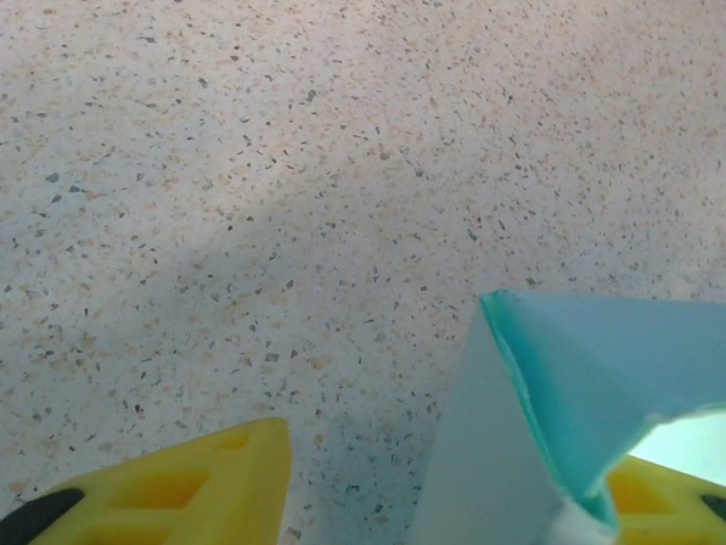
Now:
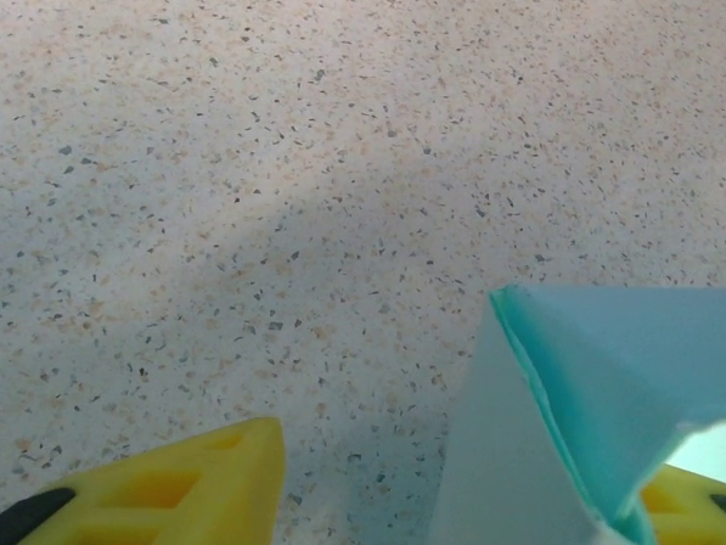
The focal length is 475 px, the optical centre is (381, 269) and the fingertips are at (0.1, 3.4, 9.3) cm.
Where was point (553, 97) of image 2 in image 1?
[543, 117]
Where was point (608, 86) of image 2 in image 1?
[596, 105]
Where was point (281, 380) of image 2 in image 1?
[278, 412]
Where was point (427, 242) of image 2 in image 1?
[421, 268]
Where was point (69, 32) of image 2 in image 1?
[53, 51]
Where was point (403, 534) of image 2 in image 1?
out of view
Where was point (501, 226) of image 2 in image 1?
[493, 250]
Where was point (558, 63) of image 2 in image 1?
[547, 82]
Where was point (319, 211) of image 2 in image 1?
[312, 237]
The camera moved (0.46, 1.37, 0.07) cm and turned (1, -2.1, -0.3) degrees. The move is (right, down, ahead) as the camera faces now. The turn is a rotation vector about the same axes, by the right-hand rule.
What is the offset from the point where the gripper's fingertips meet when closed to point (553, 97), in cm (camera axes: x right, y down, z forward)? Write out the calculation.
Same point in image 1: (543, 117)
Lens distortion: small
Without the rotation = (543, 117) rotated by (-1, 2.1, 0.3) degrees = (563, 125)
Parallax in y = 125 − 97 = 28 px
Pixels from centre = 125 − 269 = -144 px
Depth = (focal length × move down − pixels from centre × move ahead) ÷ parallax = (475 × 1.37 − (-144) × 0.07) ÷ 28 = (650.75 − (-10.08)) ÷ 28 = 660.83 ÷ 28 = 23.6 cm
Right of the camera = (x − centre x) × depth ÷ focal length = (553 − 381) × 23.6 ÷ 475 = 8.5 cm
Down from the camera = (y − centre y) × depth ÷ focal length = (97 − 269) × 23.6 ÷ 475 = -8.5 cm
Offset = (right, down, depth) − fingertips = (8.5, -8.5, 23.6) − (0.1, 3.4, 9.3) = (8.4, -11.9, 14.3) cm
Between the fingers? no
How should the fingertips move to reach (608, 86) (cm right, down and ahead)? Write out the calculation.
Same point in image 1: (596, 105)
Lens distortion: small
Without the rotation = (596, 105) rotated by (-1, 2.1, 0.3) degrees = (617, 113)
Parallax in y = 113 − 86 = 27 px
Pixels from centre = 113 − 269 = -156 px
Depth = (focal length × move down − pixels from centre × move ahead) ÷ parallax = (475 × 1.37 − (-156) × 0.07) ÷ 27 = (650.75 − (-10.92)) ÷ 27 = 661.67 ÷ 27 = 24.5 cm
Right of the camera = (x − centre x) × depth ÷ focal length = (608 − 381) × 24.5 ÷ 475 = 11.7 cm
Down from the camera = (y − centre y) × depth ÷ focal length = (86 − 269) × 24.5 ÷ 475 = -9.4 cm
Offset = (right, down, depth) − fingertips = (11.7, -9.4, 24.5) − (0.1, 3.4, 9.3) = (11.6, -12.8, 15.2) cm
Between the fingers? no
